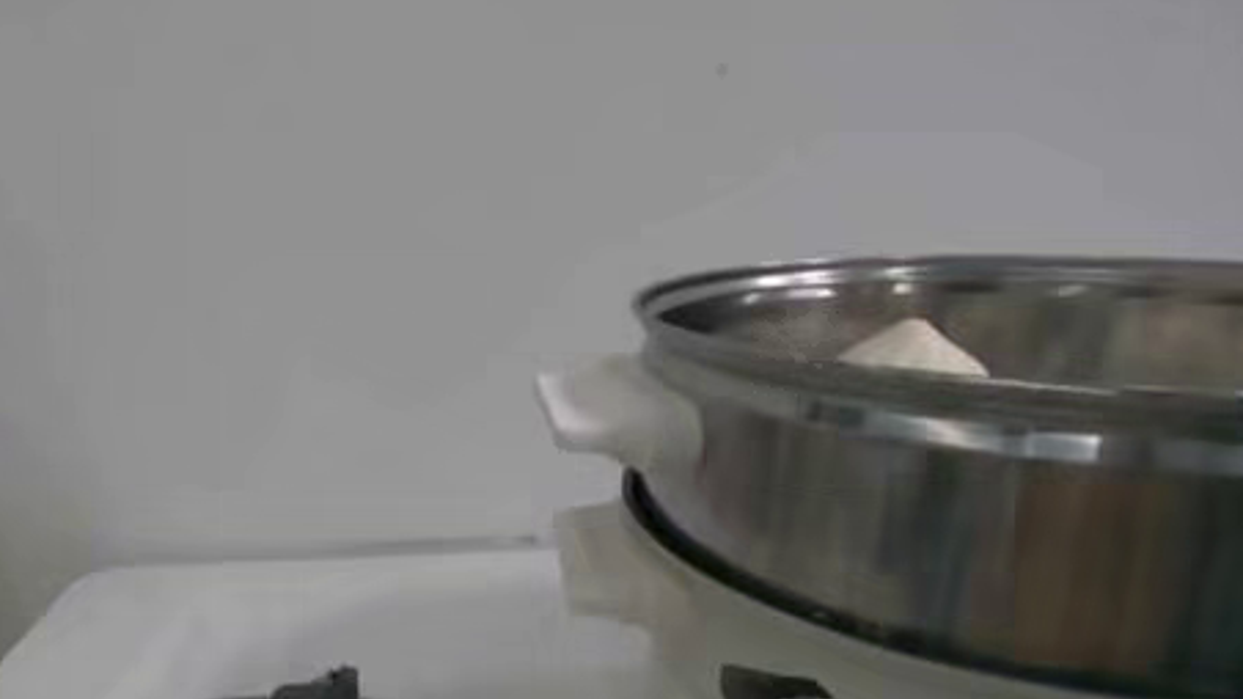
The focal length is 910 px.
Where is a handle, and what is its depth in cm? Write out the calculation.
Position in the image: (617, 414)
Opposite edges: (545, 414), (697, 414)
Apparent size = 697 - 545 = 152 px
Real size ≈ 4.9 cm
Distance = focal length × real size / apparent size = 910 × 4.9 / 152 = 29.3 cm
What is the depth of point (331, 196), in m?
0.595
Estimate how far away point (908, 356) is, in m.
0.387
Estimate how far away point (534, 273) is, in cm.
61.7
